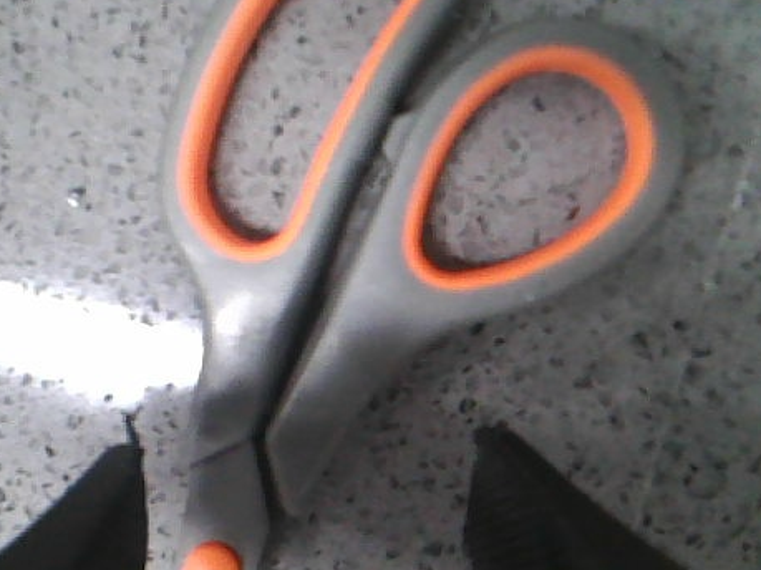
How much do the fingers need to go left or right to get in line with the scissors @ (297, 348)?
3 mm to the left
What vertical jog, in the gripper's frame, puts the fingertips in line with the scissors @ (297, 348)?
14 mm up
Distance of the scissors @ (297, 348) from the lens?
(A) 396 mm
(B) 131 mm
(C) 189 mm
(D) 274 mm
(B)
